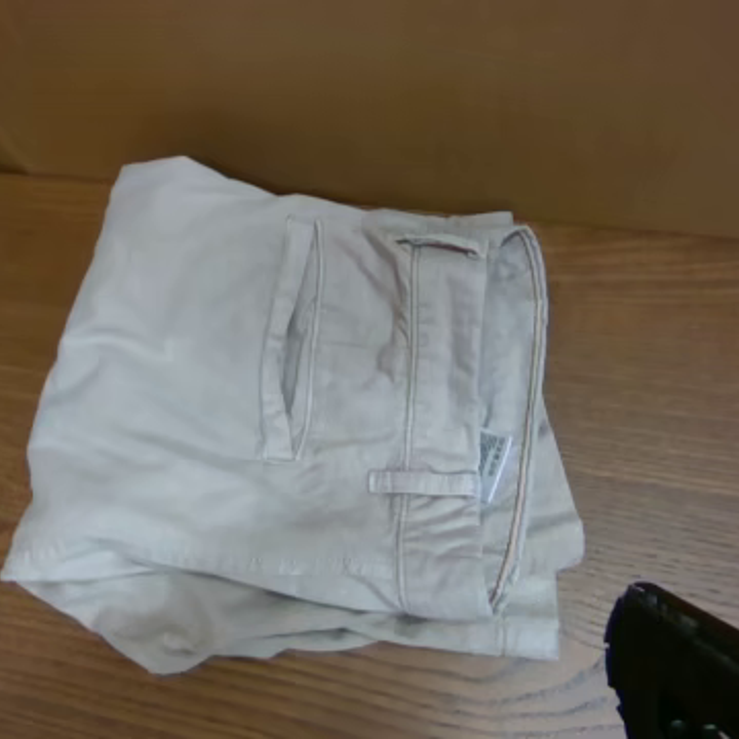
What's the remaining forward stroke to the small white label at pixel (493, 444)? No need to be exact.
23 centimeters in the pointing direction.
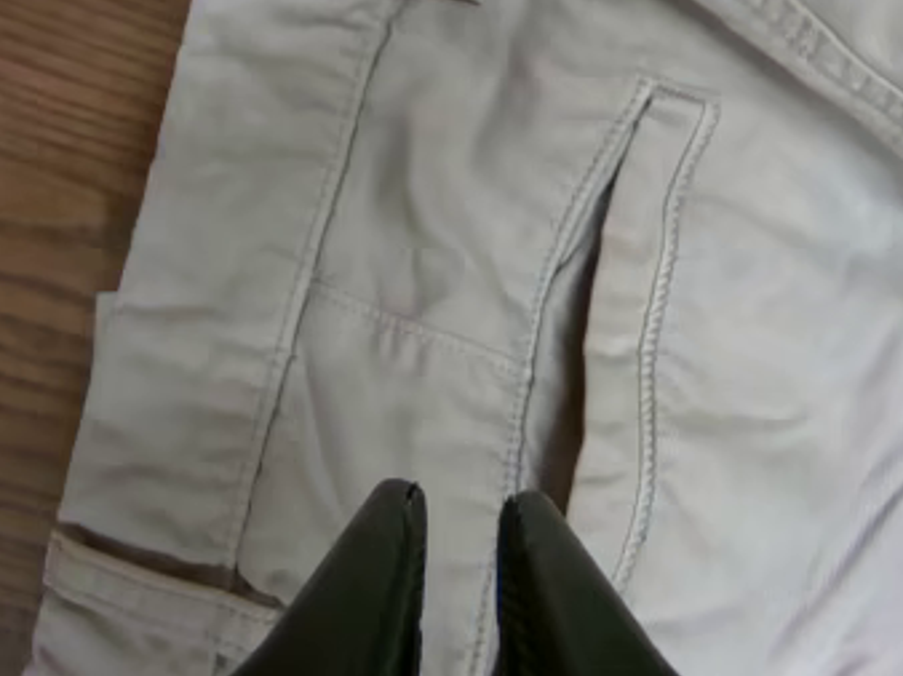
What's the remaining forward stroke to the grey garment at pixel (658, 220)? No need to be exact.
10 centimeters in the pointing direction.
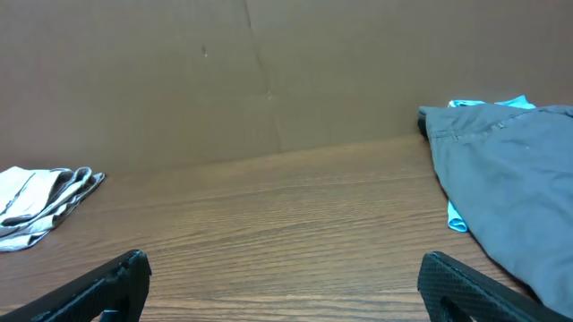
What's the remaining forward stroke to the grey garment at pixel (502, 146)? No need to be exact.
30 centimeters in the pointing direction.
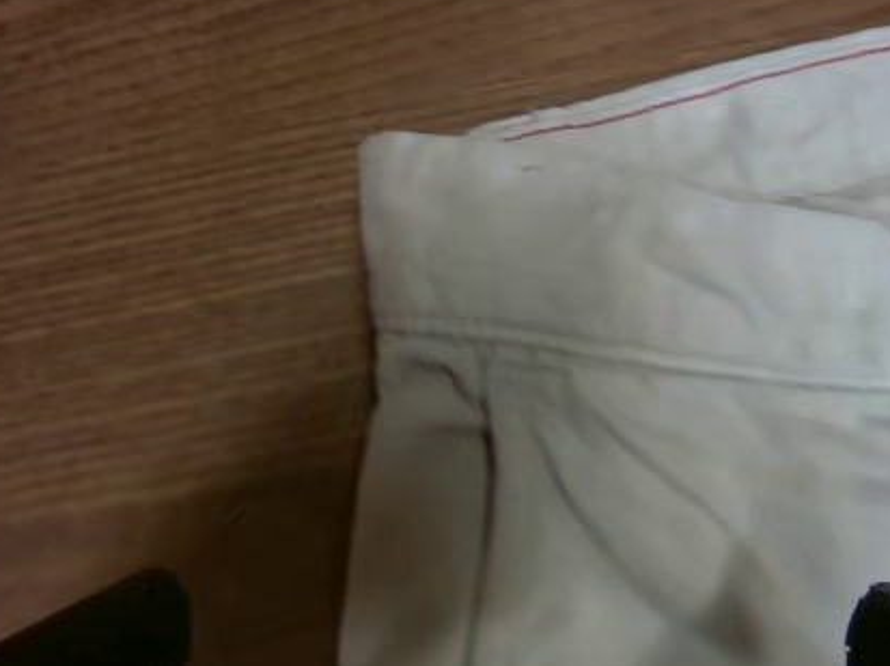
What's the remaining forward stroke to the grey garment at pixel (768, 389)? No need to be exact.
7 centimeters in the pointing direction.
